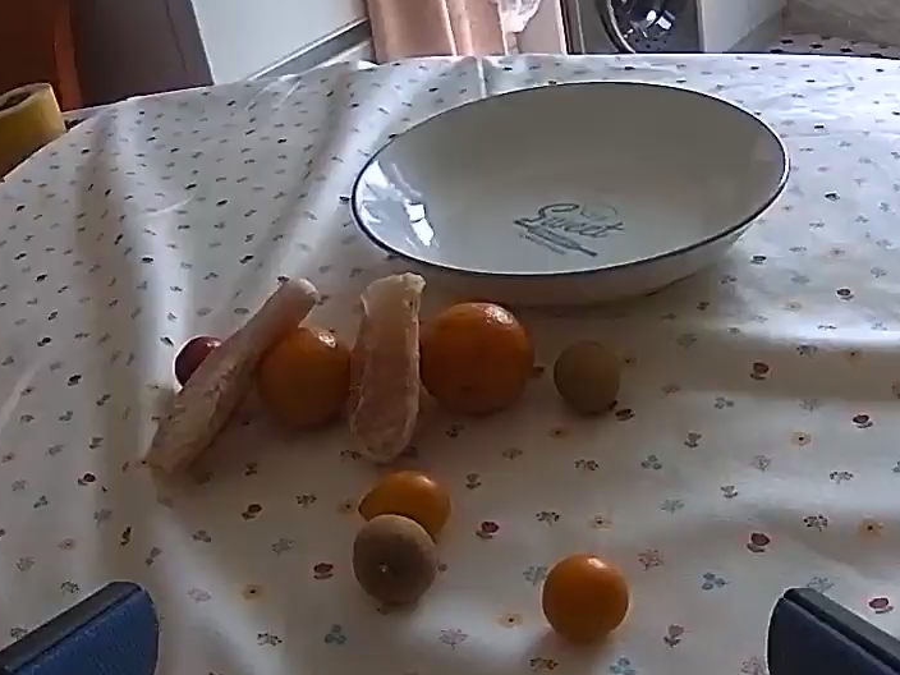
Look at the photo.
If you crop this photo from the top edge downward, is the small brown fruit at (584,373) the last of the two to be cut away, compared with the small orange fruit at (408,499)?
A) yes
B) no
B)
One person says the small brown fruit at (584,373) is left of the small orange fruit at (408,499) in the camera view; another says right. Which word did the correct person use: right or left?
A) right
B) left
A)
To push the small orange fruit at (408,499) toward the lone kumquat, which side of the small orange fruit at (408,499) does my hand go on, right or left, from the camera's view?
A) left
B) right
A)
